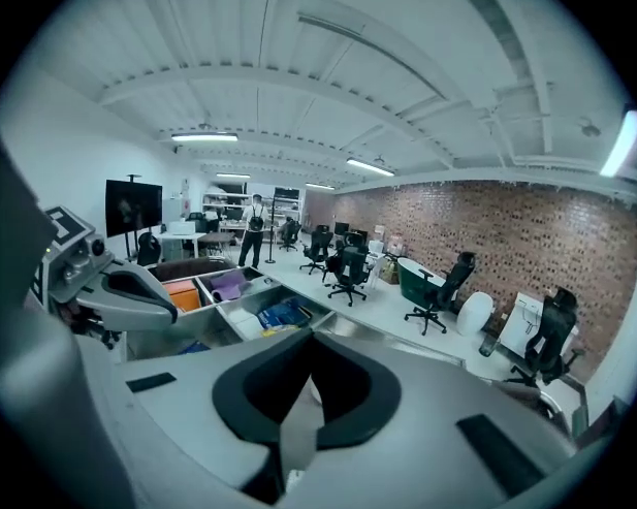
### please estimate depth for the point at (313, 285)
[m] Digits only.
3.09

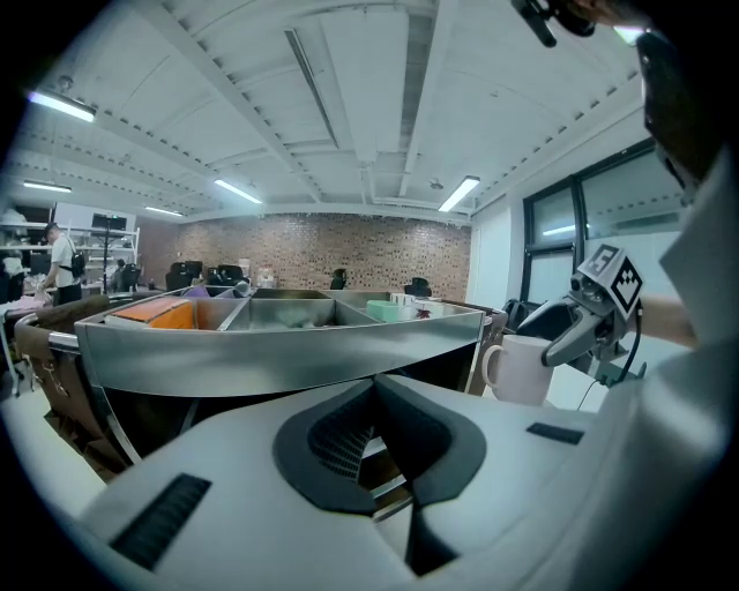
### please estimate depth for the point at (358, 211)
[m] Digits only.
3.48

